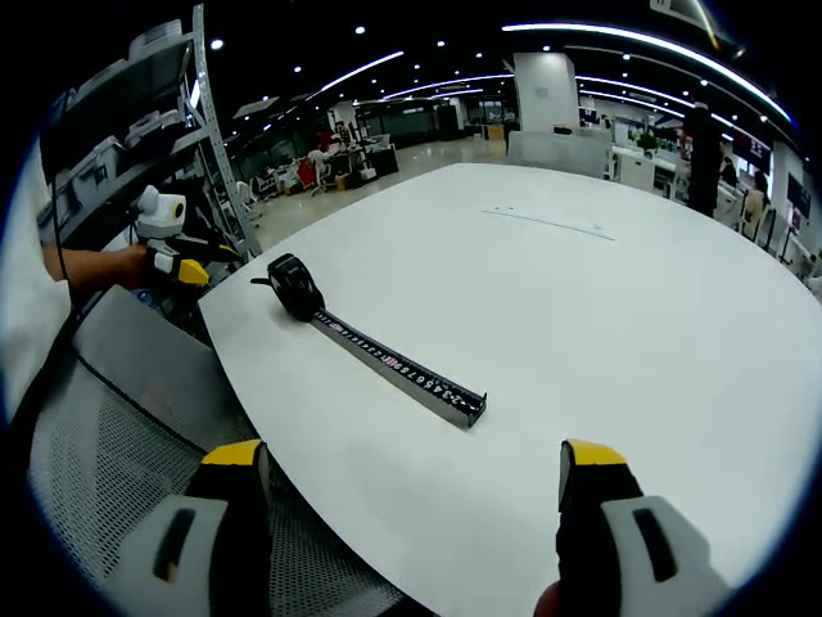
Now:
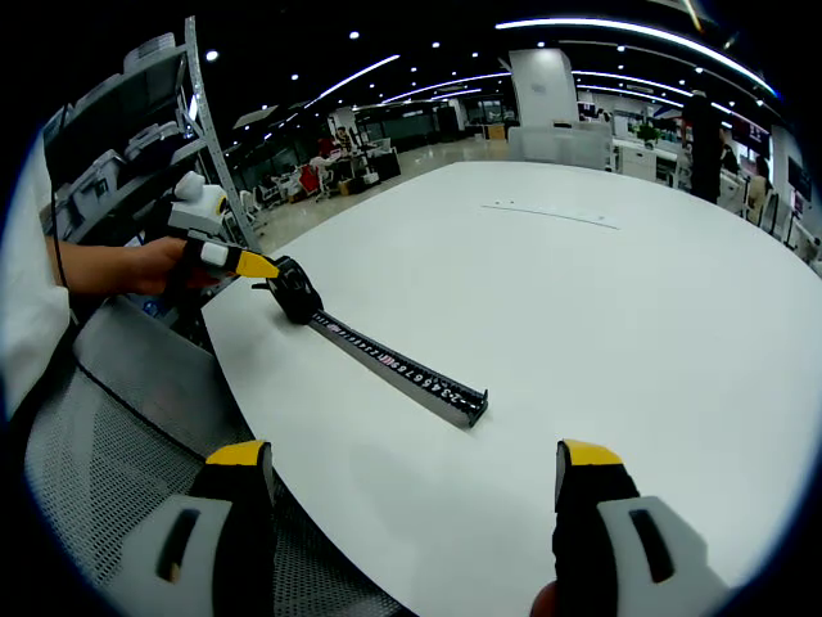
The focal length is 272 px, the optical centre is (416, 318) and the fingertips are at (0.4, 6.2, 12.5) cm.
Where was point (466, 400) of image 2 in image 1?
[466, 401]
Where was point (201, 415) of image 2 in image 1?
[202, 409]
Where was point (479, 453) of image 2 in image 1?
[478, 452]
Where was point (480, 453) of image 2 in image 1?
[479, 452]
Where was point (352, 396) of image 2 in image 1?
[353, 395]
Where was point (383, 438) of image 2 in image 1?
[385, 437]
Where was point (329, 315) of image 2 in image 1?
[331, 314]
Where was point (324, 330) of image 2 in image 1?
[326, 329]
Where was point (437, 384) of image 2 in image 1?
[438, 386]
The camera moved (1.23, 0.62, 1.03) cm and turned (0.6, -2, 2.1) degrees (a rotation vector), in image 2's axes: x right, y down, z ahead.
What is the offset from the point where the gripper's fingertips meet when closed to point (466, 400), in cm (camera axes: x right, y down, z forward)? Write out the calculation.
Match in image 1: (466, 401)
Lens distortion: small
Corrected for the turn = (466, 401) rotated by (-0.6, 2, -2.1) degrees = (479, 403)
Parallax in x = 479 − 466 = 13 px
Pixels from centre = 479 − 416 = 63 px
Depth = (focal length × move right − pixels from centre × move ahead) / parallax = (272 × 1.23 − 63 × 1.03) / 13 = (334.56 − 64.89) / 13 = 269.67 / 13 = 20.7 cm
Right of the camera ≈ 4.0 cm
Down from the camera ≈ 6.6 cm
From the fingertips = (right, down, depth) − fingertips = (4.0, 6.6, 20.7) − (0.4, 6.2, 12.5) = (3.6, 0.4, 8.2) cm
Is that point where the fingertips would close? no
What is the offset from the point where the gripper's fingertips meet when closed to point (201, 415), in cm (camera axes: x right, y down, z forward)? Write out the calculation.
Match in image 1: (202, 409)
Lens distortion: too large to triangulate
Estimated depth ≈ 21.0 cm
Right of the camera ≈ -23.1 cm
Down from the camera ≈ 10.5 cm
From the fingertips = (right, down, depth) − fingertips = (-23.1, 10.5, 21.0) − (0.4, 6.2, 12.5) = (-23.5, 4.3, 8.5) cm
Is that point where the fingertips would close? no
